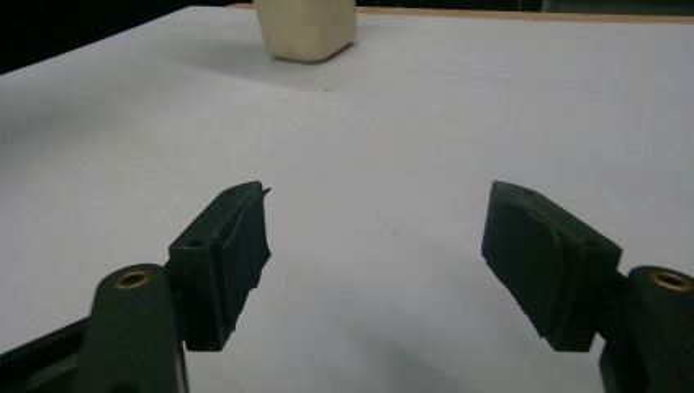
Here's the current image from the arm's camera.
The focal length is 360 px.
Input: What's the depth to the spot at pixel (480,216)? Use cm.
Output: Around 17.4cm.
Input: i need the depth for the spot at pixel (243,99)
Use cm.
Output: Around 31.5cm.
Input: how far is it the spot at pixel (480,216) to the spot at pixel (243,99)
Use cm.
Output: Around 23.2cm.
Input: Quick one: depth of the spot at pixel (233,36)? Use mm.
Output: Around 467mm.
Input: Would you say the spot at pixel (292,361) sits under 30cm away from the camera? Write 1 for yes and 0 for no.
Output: 1
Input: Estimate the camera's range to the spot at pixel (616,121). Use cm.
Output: Around 21.5cm.
